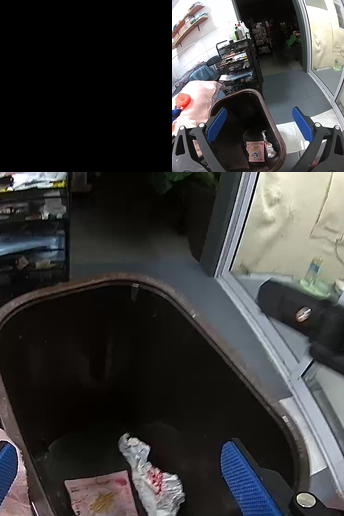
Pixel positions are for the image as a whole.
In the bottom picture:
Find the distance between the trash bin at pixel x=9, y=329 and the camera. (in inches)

Maybe 9.3 in.

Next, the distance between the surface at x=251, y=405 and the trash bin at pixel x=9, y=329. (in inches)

It's about 9.5 in.

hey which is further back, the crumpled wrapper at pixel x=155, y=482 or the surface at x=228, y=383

The crumpled wrapper at pixel x=155, y=482 is the farther one.

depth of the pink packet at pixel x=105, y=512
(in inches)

15.0 in, roughly.

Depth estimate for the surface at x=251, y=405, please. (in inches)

10.0 in or so.

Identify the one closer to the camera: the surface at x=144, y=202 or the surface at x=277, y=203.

The closer one is the surface at x=277, y=203.

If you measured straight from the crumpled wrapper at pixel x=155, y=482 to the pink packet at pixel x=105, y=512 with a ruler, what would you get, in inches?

Best guess: 4.2 in.

